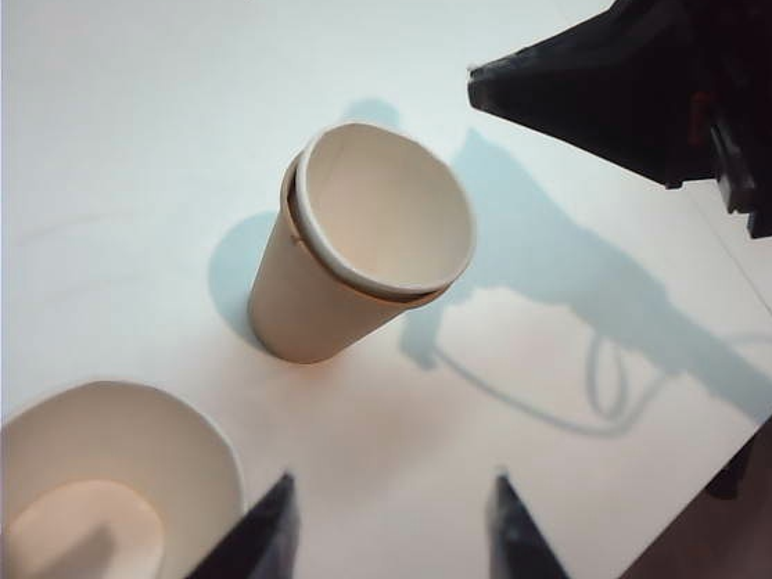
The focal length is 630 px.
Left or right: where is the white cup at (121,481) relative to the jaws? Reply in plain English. With respect to the fingers, the white cup at (121,481) is located on the left.
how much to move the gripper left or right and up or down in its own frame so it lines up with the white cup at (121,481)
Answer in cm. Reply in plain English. The sideways and vertical offset from the gripper's axis to the white cup at (121,481) is 11.6 centimeters left and 11.1 centimeters down.
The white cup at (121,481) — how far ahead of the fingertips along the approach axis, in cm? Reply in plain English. Along the tool axis, the white cup at (121,481) sits beyond the tool tip by 9.9 centimeters.
